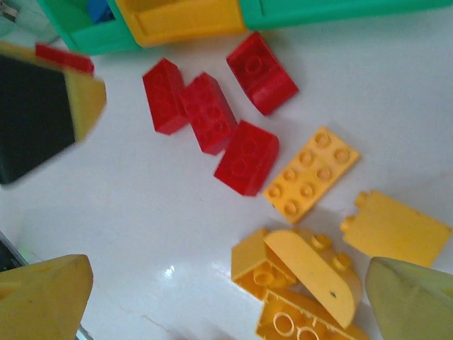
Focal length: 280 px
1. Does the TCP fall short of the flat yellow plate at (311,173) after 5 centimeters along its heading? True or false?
true
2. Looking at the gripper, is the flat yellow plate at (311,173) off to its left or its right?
The side of the gripper that the flat yellow plate at (311,173) is on is the right.
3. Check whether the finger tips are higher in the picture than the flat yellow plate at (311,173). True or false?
False.
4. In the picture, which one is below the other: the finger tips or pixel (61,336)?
In the picture, pixel (61,336) is below the finger tips.
